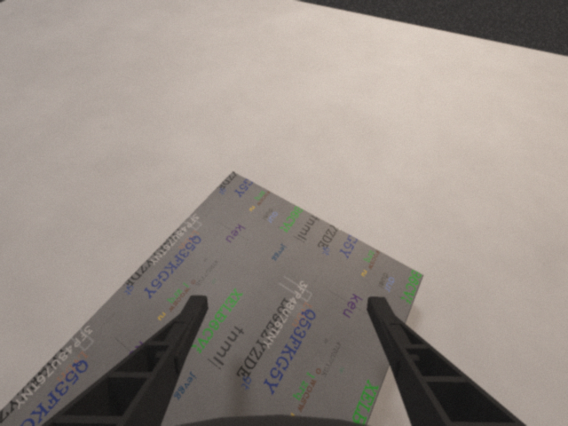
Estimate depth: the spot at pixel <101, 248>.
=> 0.210 m
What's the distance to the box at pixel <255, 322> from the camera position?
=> 0.150 m
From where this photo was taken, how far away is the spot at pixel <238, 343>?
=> 0.144 m
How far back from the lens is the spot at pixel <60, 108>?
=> 0.292 m
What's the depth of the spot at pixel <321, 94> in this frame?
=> 0.315 m
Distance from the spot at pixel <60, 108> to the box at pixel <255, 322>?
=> 0.316 m
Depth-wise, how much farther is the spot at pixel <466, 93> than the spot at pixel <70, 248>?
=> 0.113 m
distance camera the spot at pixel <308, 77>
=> 0.331 m
